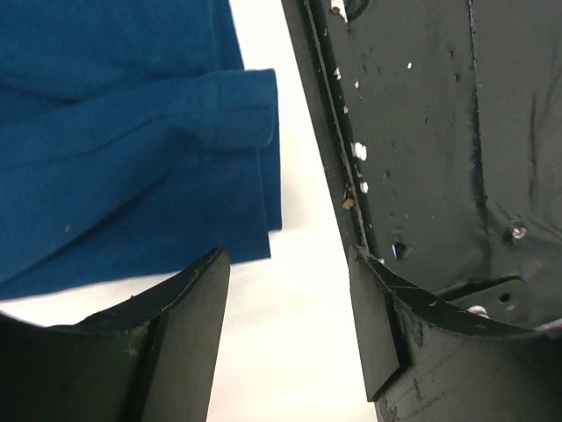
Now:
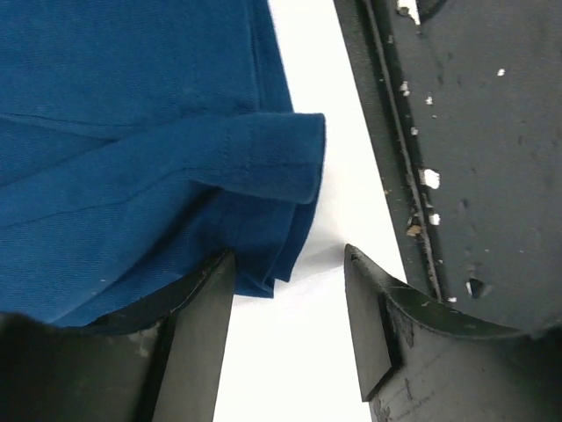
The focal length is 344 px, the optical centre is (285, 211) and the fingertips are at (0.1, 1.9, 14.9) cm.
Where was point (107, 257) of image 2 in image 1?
[78, 205]
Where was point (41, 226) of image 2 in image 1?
[5, 178]
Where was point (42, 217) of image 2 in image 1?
[5, 170]
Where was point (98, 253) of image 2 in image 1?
[68, 202]
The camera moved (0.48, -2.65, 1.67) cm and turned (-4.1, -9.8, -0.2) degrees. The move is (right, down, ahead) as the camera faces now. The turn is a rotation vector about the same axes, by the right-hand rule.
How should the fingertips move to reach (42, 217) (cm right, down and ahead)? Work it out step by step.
Match in image 1: (5, 170)
Lens distortion: small
Without the rotation = (5, 170) rotated by (4.1, 9.8, 0.2) degrees = (90, 150)
Disparity in y = 150 − 217 = -67 px
Pixels from centre = 150 − 211 = -61 px
Depth = (focal length × move down − pixels from centre × move ahead) / disparity = (344 × (-2.65) − (-61) × 1.67) / (-67) = (-911.6 − (-101.87)) / (-67) = -809.73 / (-67) = 12.1 cm
Right of the camera ≈ -8.7 cm
Down from the camera ≈ 0.2 cm
Offset = (right, down, depth) − fingertips = (-8.7, 0.2, 12.1) − (0.1, 1.9, 14.9) = (-8.8, -1.7, -2.8) cm
Would the fingertips close on that exact spot? no
